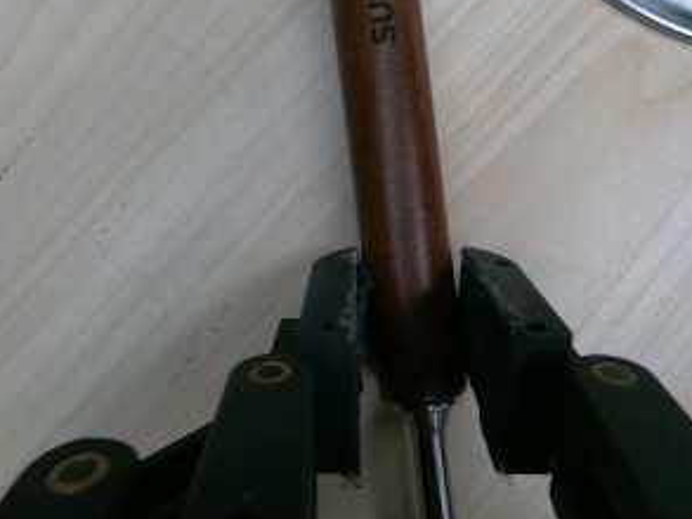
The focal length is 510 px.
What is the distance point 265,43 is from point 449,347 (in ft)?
0.26

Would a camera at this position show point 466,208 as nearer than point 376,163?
No

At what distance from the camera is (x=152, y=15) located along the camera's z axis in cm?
11.9

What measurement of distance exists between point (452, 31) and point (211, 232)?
0.233 ft

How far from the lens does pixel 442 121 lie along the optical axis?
115 millimetres

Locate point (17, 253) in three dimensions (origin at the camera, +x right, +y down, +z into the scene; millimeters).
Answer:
(-75, -1, 120)

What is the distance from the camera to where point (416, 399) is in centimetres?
8.8

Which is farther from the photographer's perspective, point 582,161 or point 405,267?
point 582,161

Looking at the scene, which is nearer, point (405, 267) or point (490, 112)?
point (405, 267)

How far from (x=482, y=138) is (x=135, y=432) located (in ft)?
0.34

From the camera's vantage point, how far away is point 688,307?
0.11m

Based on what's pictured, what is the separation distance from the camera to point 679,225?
0.11m

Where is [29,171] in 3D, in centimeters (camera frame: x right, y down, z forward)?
(-7.2, -2.0, 12.0)

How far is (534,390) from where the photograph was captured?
72mm

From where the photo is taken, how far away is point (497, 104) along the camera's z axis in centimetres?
11.4

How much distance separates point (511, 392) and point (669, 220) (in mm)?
69

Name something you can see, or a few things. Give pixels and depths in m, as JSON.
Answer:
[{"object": "brown wooden handle", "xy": [402, 178], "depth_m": 0.087}]

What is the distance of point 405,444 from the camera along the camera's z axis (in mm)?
115
